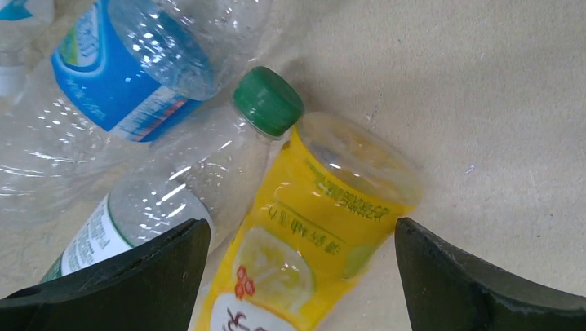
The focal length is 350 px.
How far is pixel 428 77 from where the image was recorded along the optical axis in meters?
0.178

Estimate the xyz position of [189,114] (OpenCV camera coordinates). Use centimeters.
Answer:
(-5.6, -2.8, 19.5)

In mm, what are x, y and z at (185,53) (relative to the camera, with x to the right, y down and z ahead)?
(-51, -54, 172)

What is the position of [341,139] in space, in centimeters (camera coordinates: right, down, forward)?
(2.2, -1.1, 15.4)

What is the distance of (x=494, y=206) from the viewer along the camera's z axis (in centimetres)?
18.8

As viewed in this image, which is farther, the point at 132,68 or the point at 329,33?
the point at 329,33

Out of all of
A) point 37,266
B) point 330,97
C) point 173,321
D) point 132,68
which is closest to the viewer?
point 173,321

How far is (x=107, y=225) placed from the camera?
0.580 feet

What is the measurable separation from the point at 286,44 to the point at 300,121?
5.8 cm

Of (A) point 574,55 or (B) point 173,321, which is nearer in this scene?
(B) point 173,321

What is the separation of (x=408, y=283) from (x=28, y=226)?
28.3 centimetres

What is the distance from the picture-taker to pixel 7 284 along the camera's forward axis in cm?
29.9

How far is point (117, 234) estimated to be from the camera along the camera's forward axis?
0.574ft

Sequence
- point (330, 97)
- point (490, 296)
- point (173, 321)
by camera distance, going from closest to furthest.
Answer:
point (490, 296), point (173, 321), point (330, 97)

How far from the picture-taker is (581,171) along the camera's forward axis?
0.172m

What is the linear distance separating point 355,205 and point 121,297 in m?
0.085

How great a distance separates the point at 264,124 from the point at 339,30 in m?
0.068

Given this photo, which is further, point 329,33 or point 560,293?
point 329,33

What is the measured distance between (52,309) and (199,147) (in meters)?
0.123

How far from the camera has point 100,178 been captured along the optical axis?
247 millimetres

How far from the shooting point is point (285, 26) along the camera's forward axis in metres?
0.190

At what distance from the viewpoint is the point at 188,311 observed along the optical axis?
0.127m

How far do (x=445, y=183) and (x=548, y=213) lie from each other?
0.058 metres
